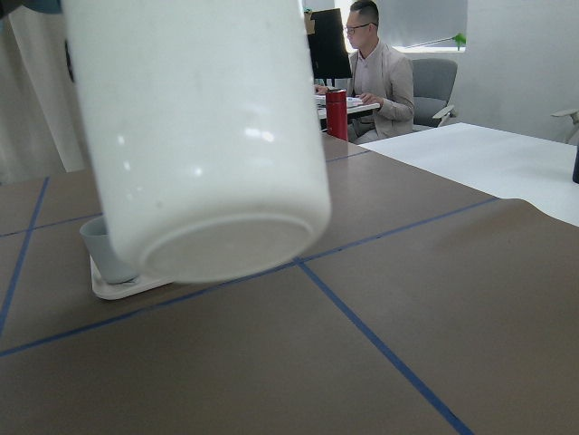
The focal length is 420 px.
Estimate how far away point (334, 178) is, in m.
0.93
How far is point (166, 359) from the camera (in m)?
0.46
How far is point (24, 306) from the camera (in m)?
0.58
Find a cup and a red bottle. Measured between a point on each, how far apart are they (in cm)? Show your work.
Cup: at (115, 272), depth ≈ 58.9 cm
Red bottle: at (336, 115), depth ≈ 128.1 cm
Offset across the image ≈ 54.8 cm
Depth offset = 128.1 - 58.9 = 69.2 cm
Total distance = sqrt(offset across the image^2 + depth offset^2) = sqrt(54.8^2 + 69.2^2) = 88.3 cm
